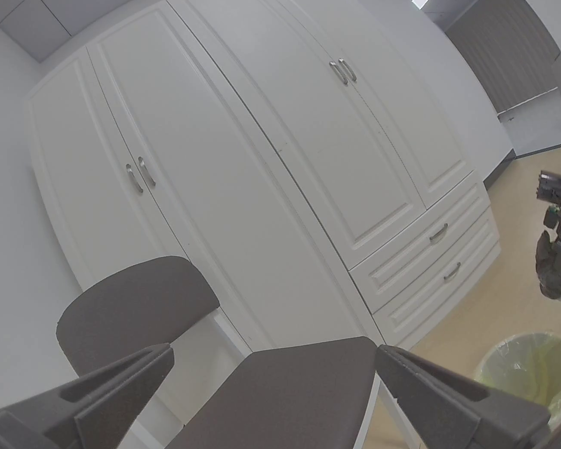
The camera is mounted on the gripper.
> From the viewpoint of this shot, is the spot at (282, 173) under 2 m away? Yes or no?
Yes
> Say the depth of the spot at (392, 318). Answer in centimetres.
72.2 cm
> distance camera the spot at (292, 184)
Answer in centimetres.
68.9 cm
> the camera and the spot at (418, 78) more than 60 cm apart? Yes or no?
Yes
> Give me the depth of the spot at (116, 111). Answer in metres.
0.614 m
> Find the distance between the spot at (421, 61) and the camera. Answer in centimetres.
80.8 cm
